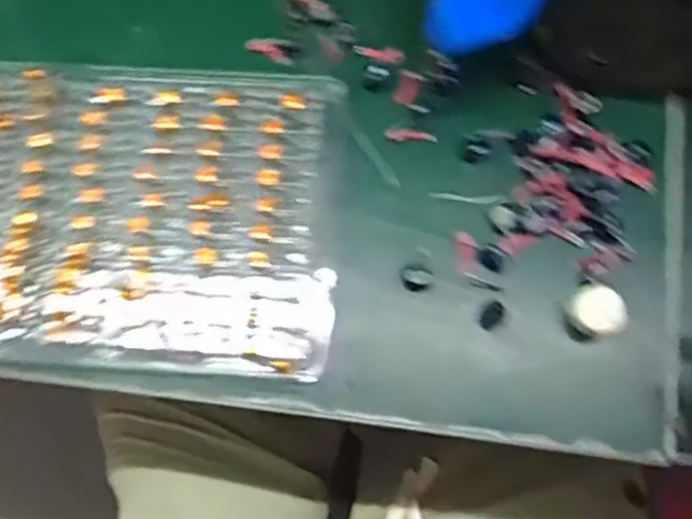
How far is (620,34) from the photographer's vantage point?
474mm

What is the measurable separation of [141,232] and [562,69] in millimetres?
287

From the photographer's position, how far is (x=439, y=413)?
469 millimetres

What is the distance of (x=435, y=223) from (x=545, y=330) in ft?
0.309

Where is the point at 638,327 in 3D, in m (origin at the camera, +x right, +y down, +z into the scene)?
(0.175, 0.041, 0.469)

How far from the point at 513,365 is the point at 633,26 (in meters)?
0.215

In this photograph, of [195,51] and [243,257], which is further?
[195,51]

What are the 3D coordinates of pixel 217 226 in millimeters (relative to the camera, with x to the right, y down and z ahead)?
(-82, -21, 494)

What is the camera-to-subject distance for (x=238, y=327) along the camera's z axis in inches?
18.87

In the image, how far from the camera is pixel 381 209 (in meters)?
0.492

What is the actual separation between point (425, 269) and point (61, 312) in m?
0.228

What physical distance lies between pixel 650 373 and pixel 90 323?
0.341 meters

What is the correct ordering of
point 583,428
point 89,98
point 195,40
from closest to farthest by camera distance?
point 583,428 → point 89,98 → point 195,40

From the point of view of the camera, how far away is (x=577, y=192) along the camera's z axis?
487mm

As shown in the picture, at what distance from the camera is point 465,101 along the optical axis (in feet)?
1.673

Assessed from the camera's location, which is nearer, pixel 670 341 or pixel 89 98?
pixel 670 341

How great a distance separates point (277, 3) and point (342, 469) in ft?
1.265

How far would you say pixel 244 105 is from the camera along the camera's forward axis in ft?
1.667

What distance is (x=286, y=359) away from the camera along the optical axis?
1.538ft

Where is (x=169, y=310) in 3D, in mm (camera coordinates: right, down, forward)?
(-111, 32, 486)

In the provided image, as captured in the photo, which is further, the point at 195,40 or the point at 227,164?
the point at 195,40

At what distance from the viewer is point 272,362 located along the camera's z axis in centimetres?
46.6

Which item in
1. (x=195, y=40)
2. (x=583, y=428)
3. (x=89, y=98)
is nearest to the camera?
(x=583, y=428)
